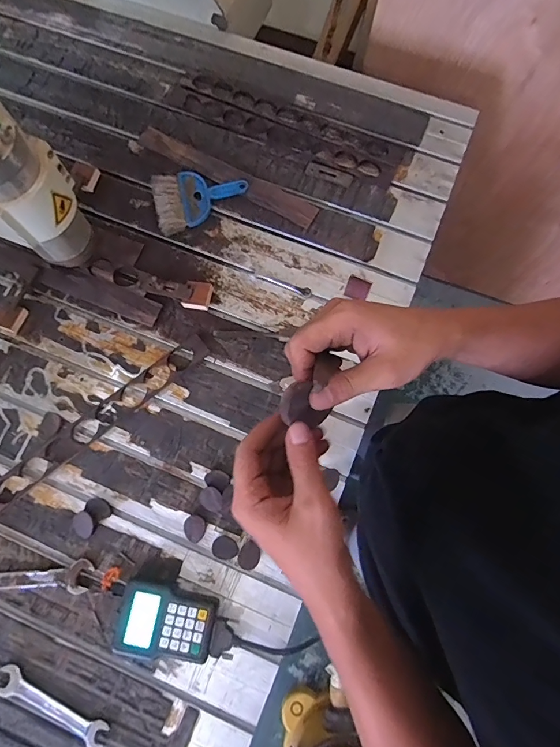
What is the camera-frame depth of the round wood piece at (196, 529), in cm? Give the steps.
Edges: (195, 514), (195, 544)
Real size across the view ≈ 4.9 cm
Apparent size = 544 − 514 = 30 px
Focal length ≈ 410 px
Depth = focal length × real size ÷ apparent size = 410 × 4.9 ÷ 30 = 67.0 cm
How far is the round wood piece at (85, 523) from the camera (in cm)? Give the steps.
Edges: (84, 510), (84, 540)
Real size across the view ≈ 4.8 cm
Apparent size = 540 − 510 = 30 px
Depth = focal length × real size ÷ apparent size = 410 × 4.8 ÷ 30 = 65.6 cm
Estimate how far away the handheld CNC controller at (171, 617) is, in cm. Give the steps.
Edges: (117, 615), (211, 634)
Real size across the view ≈ 15.0 cm
Apparent size = √((211 − 117)² + (634 − 615)²) = 96 px
Depth = focal length × real size ÷ apparent size = 410 × 15.0 ÷ 96 = 64.1 cm
